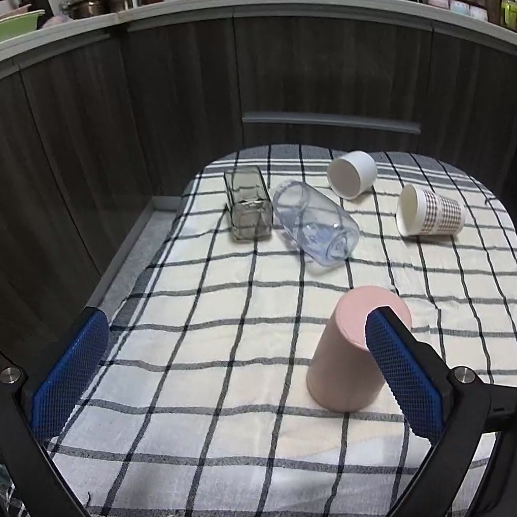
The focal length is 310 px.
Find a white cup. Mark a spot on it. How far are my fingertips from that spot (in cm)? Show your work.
Where the fingertips would meet: at (236, 301), depth: about 13.1 cm
White cup: at (351, 173), depth: about 44.9 cm
Forward = object depth - fingertip depth = 44.9 - 13.1 = 31.8 cm
Right of the fingertips: about 17.4 cm
Down from the fingertips: about -10.7 cm
Straight-line distance = sqrt(forward^2 + right^2 + down^2) = sqrt(31.8^2 + 17.4^2 + (-10.7)^2) = 37.8 cm
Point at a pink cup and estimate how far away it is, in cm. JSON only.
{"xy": [346, 379], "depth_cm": 20.2}
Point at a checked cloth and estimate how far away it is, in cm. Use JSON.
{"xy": [199, 418], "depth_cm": 23.3}
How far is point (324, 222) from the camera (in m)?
0.35
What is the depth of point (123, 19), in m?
0.78
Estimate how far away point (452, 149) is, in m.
0.86
